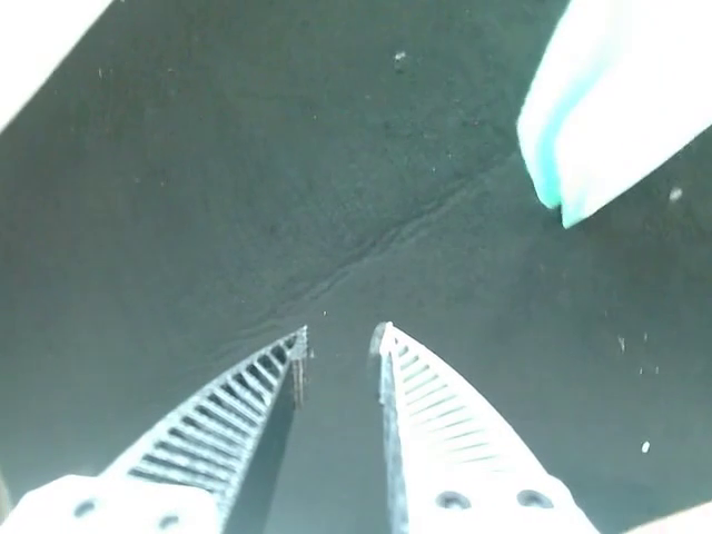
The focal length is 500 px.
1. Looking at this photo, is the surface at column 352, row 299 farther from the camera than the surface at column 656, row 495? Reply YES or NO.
YES
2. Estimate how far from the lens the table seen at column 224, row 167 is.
about 37.1 cm
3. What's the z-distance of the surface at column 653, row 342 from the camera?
about 26.3 cm
